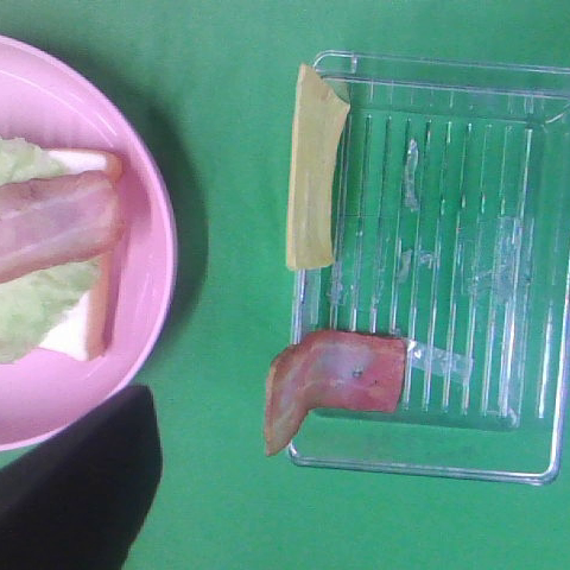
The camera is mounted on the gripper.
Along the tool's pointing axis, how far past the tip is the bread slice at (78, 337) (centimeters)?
17.5 cm

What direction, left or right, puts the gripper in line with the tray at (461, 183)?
right

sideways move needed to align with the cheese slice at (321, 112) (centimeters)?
2.0 cm left

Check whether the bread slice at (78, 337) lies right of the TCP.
no

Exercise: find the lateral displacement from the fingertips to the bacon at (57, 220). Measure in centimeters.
15.3 cm left

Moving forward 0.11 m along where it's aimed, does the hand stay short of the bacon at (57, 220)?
yes

